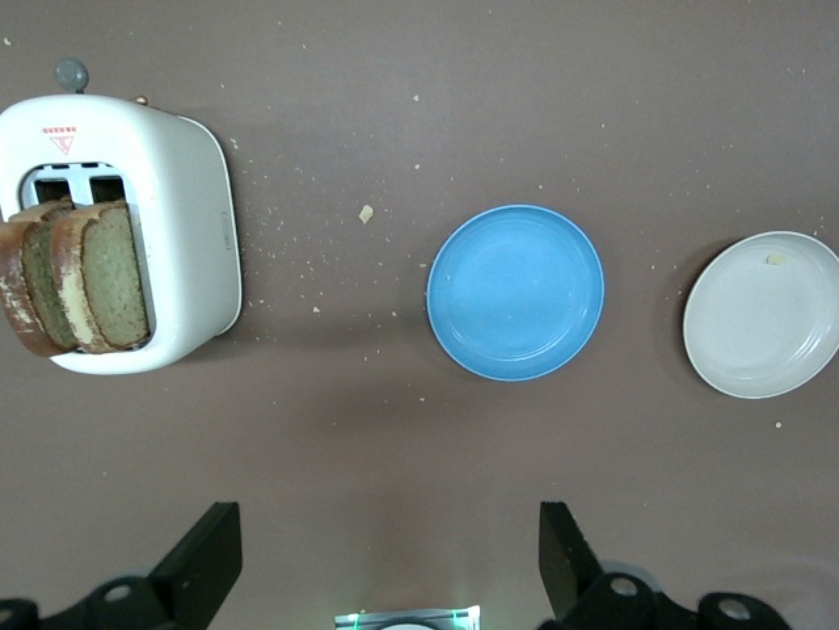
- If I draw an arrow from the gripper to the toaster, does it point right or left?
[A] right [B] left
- B
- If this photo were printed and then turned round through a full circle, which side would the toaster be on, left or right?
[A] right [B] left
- B
